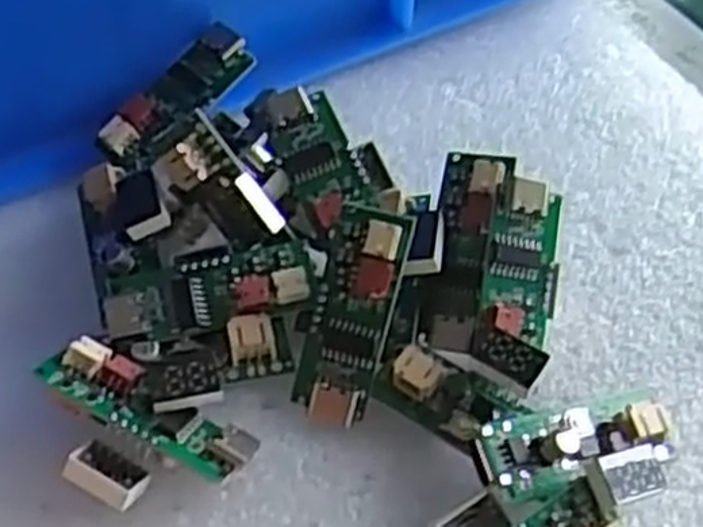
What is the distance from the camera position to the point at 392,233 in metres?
0.18

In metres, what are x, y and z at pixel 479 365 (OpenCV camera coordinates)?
(0.022, 0.018, 0.179)

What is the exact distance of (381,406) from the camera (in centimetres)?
18.6

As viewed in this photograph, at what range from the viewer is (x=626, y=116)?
9.86 inches

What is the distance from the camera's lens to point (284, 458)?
18.0 cm

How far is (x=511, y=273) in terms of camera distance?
0.628ft

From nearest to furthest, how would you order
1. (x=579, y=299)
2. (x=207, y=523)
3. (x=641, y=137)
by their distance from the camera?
(x=207, y=523), (x=579, y=299), (x=641, y=137)

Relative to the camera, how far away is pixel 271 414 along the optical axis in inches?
7.35

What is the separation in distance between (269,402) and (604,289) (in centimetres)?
7.5

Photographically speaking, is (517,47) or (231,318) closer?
(231,318)

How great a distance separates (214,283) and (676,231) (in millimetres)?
102

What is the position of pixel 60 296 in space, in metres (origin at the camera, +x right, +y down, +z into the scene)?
(-0.058, 0.007, 0.206)

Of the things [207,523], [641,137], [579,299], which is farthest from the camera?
[641,137]

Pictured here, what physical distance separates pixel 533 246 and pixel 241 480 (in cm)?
6.9

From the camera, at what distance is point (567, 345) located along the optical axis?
0.664 ft

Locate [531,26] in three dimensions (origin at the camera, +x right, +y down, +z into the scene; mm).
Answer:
(48, -63, 273)

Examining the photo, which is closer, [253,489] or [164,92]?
[253,489]

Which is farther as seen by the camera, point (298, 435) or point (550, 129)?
point (550, 129)

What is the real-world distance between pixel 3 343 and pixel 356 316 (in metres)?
0.07

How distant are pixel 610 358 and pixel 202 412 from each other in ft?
0.26

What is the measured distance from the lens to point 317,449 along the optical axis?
18.2 cm

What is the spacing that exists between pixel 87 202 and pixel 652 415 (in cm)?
11.8

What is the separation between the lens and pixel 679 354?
201mm
